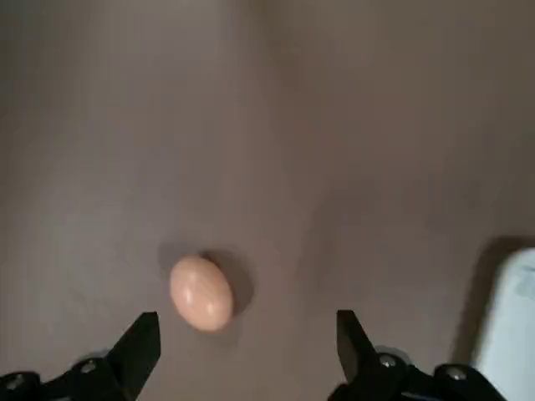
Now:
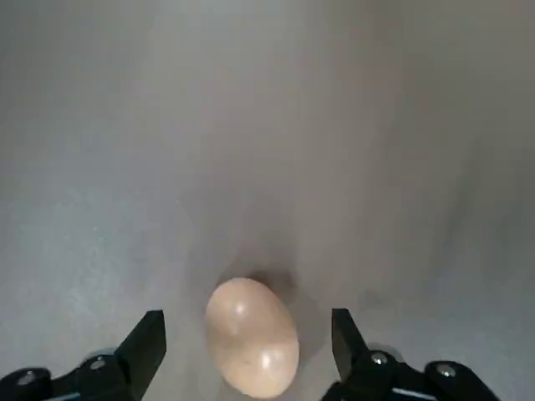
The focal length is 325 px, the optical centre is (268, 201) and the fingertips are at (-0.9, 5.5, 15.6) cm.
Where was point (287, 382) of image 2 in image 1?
[225, 320]
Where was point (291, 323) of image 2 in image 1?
[226, 284]
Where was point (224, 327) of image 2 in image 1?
[182, 290]
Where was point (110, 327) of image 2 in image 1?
[103, 305]
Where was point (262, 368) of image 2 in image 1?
[205, 313]
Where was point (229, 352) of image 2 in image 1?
[185, 303]
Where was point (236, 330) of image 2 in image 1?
[190, 291]
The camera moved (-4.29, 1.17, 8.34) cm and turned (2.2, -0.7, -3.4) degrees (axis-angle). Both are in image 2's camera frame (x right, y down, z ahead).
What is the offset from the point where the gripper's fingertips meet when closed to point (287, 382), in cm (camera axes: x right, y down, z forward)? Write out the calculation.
Same point in image 1: (225, 320)
Lens distortion: small
Corrected for the turn = (225, 320) rotated by (-2.2, 0.7, 3.4) degrees = (221, 331)
Parallax in x = 221 - 287 = -66 px
Pixels from centre = 221 - 268 = -47 px
Depth = (focal length * move right - pixels from centre * move ahead) / parallax = (325 * (-4.29) - (-47) * 8.34) / (-66) = (-1394.25 - (-391.98)) / (-66) = -1002.27 / (-66) = 15.2 cm
Right of the camera = (x - centre x) * depth / focal length = (287 - 268) * 15.2 / 325 = 0.9 cm
Down from the camera = (y - centre y) * depth / focal length = (382 - 201) * 15.2 / 325 = 8.5 cm
Offset = (right, down, depth) - fingertips = (0.9, 8.5, 15.2) - (-0.9, 5.5, 15.6) = (1.8, 3.0, -0.4) cm
Between the fingers? no
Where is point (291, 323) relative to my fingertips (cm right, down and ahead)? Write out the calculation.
Same point in image 1: (226, 284)
Lens distortion: small
Corrected for the turn = (226, 284) rotated by (-2.2, 0.7, 3.4) degrees = (224, 295)
Parallax in x = 224 - 291 = -67 px
Pixels from centre = 224 - 268 = -44 px
Depth = (focal length * move right - pixels from centre * move ahead) / parallax = (325 * (-4.29) - (-44) * 8.34) / (-67) = (-1394.25 - (-366.96)) / (-67) = -1027.29 / (-67) = 15.3 cm
Right of the camera = (x - centre x) * depth / focal length = (291 - 268) * 15.3 / 325 = 1.1 cm
Down from the camera = (y - centre y) * depth / focal length = (323 - 201) * 15.3 / 325 = 5.7 cm
Offset = (right, down, depth) - fingertips = (1.1, 5.7, 15.3) - (-0.9, 5.5, 15.6) = (2.0, 0.2, -0.3) cm
Between the fingers? yes
